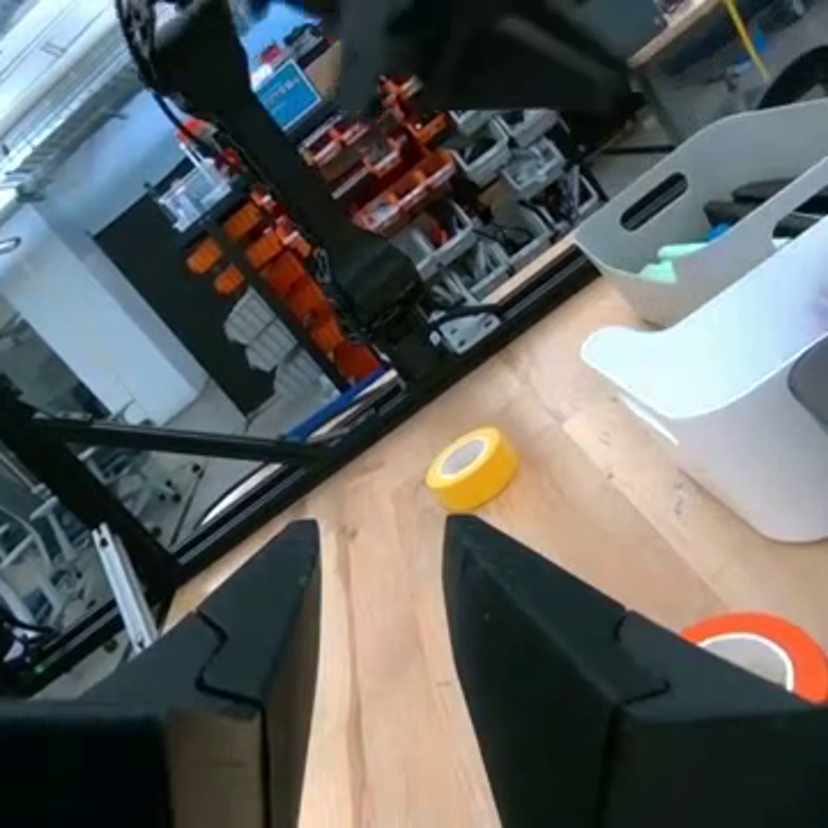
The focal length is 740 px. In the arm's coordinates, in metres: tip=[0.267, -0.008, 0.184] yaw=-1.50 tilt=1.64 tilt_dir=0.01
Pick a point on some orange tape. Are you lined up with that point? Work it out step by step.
Orange tape: at (755, 640)
Spot straight below the gripper: below the picture
Error right in the picture ≈ 0.053 m
Error up in the picture ≈ 0.126 m
Picture right, in the arm's axes = (cos(yaw), sin(yaw)) = (cos(-1.50), sin(-1.50)) = (0.071, -0.997)
Picture up, in the arm's axes = (-sin(yaw), cos(yaw)) = (0.997, 0.071)
Move = error right × picture right + error up × picture up = 0.053 × (0.071, -0.997) + 0.126 × (0.997, 0.071) = (0.129, -0.044) m
Target = tip + move = (0.267, -0.008) + (0.129, -0.044) = (0.396, -0.052) m
Distance to move = √(0.129² + (-0.044)²) = 0.136 m
Lined up (within 0.02 m)? 0.136 ≥ 0.02, so no
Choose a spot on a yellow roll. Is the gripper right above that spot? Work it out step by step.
Yellow roll: at (474, 468)
Spot straight below the gripper: below the picture
Error right in the picture ≈ 0.005 m
Error up in the picture ≈ 0.373 m
Picture right, in the arm's axes = (cos(yaw), sin(yaw)) = (cos(-1.50), sin(-1.50)) = (0.071, -0.997)
Picture up, in the arm's axes = (-sin(yaw), cos(yaw)) = (0.997, 0.071)
Move = error right × picture right + error up × picture up = 0.005 × (0.071, -0.997) + 0.373 × (0.997, 0.071) = (0.372, 0.021) m
Target = tip + move = (0.267, -0.008) + (0.372, 0.021) = (0.639, 0.013) m
Distance to move = √(0.372² + 0.021²) = 0.373 m
Lined up (within 0.02 m)? 0.373 ≥ 0.02, so no
